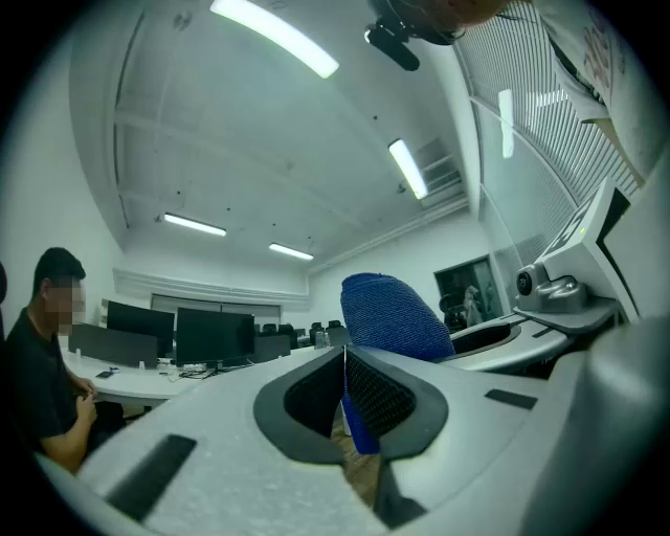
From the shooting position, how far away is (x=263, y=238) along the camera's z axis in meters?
3.976

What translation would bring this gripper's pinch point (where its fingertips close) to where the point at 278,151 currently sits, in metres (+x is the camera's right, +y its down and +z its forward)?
(-0.950, -1.860, 1.919)

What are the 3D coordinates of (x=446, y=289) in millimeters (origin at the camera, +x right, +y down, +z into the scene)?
(2213, 446, 2923)

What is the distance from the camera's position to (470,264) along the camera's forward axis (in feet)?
8.657

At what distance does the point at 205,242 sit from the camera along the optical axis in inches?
133.18

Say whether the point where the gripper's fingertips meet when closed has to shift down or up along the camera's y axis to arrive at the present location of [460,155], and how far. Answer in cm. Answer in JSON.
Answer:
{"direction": "up", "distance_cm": 165.4}

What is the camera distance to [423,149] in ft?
7.265

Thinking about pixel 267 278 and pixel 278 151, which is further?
pixel 267 278

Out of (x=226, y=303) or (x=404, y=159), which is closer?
(x=404, y=159)

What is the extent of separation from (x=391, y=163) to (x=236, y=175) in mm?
2728

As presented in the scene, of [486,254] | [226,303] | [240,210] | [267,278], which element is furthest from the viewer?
[267,278]

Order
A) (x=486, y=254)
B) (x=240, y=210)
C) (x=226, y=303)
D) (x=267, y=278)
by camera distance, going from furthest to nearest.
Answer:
(x=267, y=278), (x=226, y=303), (x=240, y=210), (x=486, y=254)

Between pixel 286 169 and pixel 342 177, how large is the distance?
101.5cm

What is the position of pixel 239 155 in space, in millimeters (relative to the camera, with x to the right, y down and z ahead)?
(-1479, -1657, 1800)

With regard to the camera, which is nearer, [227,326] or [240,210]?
[227,326]

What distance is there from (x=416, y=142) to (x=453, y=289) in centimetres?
286.4

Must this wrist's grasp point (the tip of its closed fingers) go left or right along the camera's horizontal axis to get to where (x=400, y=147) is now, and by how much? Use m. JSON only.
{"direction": "right", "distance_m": 0.698}

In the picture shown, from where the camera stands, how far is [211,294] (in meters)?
3.289

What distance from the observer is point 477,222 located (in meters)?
2.544

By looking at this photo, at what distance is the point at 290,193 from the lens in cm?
281.7

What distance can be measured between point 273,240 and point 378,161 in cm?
321.9

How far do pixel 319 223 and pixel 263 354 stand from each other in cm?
315.9

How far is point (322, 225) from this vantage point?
12.807ft

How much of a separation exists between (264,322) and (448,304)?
4.602 meters

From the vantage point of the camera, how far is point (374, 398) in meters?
0.078

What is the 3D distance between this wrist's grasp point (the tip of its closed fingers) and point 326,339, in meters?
1.756

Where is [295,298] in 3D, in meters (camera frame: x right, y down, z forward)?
(-1.382, 0.964, 4.787)
